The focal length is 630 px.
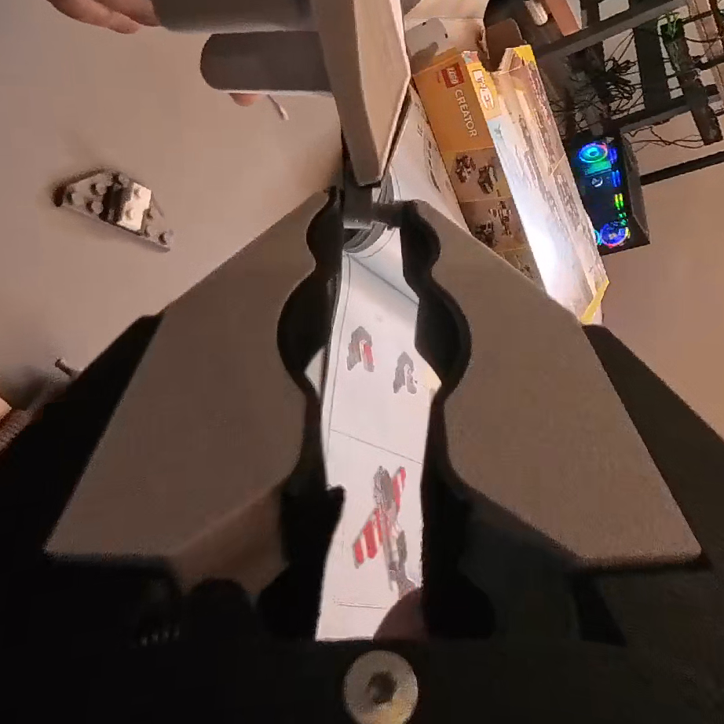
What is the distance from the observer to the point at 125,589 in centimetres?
6.6

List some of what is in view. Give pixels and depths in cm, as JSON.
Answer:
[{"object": "dark grey wedge plate", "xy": [115, 207], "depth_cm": 24.0}]

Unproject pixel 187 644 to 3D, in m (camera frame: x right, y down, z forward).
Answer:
(-0.015, 0.024, 0.062)

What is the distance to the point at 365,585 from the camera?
33.7cm

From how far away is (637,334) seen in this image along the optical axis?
2.947 m

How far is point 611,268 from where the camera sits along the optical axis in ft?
10.311

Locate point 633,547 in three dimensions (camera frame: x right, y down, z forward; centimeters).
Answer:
(2.8, 1.8, 6.9)

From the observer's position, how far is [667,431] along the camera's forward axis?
3.16 inches

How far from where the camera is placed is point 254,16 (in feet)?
0.452

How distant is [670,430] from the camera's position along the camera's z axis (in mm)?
80

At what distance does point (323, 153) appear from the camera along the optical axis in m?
0.359
